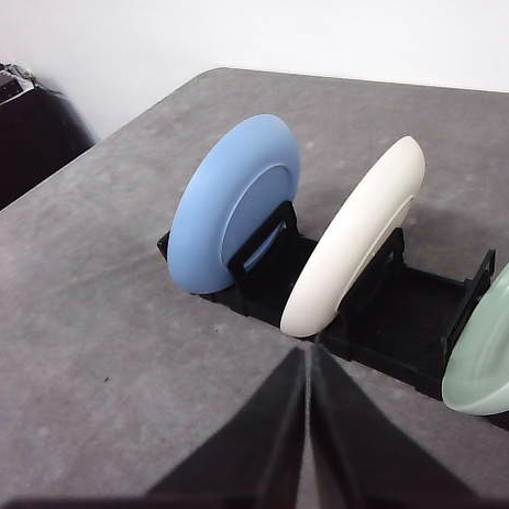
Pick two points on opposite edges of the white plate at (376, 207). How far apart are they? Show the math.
Actual span ≈ 16.6 cm
Edges: (287, 333), (419, 146)
Span in the image = √((419 - 287)² + (333 - 146)²) = 229 px
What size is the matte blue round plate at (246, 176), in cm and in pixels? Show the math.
Actual span ≈ 18.3 cm
Edges: (175, 283), (285, 126)
Span in the image = √((285 - 175)² + (283 - 126)²) = 192 px
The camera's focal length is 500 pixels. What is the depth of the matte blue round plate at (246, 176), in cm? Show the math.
Depth = focal length × actual span / span in the image = 500 × 18.3 / 192 = 47.7 cm
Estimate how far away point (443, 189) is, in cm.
60.4
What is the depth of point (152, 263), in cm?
63.9
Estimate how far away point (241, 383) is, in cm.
47.0
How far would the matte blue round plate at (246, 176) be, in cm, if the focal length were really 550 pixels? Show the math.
Depth = focal length × actual span / span in the image = 550 × 18.3 / 192 = 52.4 cm
